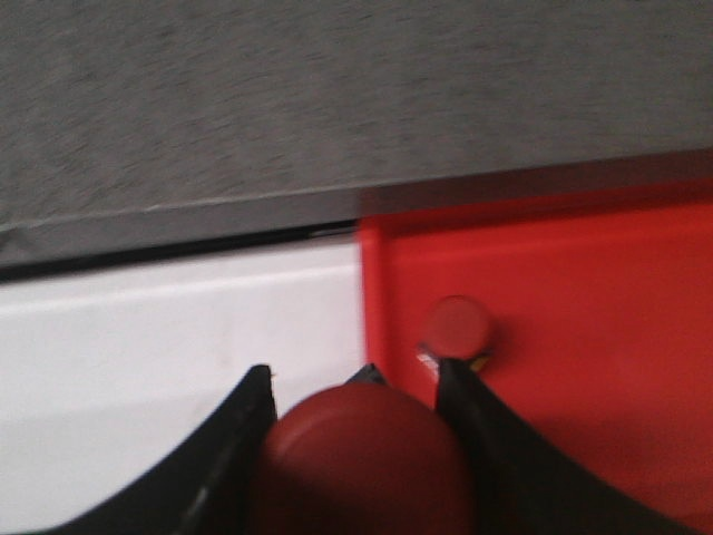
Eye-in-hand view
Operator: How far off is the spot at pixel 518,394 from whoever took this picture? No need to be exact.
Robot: Approximately 37 centimeters.
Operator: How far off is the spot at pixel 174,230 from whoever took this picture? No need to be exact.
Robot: Approximately 37 centimeters.
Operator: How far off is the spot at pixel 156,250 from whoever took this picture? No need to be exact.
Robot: Approximately 44 centimeters.
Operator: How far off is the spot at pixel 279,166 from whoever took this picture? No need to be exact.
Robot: Approximately 35 centimeters.
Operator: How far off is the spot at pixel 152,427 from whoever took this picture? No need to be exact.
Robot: Approximately 38 centimeters.
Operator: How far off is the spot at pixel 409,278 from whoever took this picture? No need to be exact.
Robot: Approximately 41 centimeters.
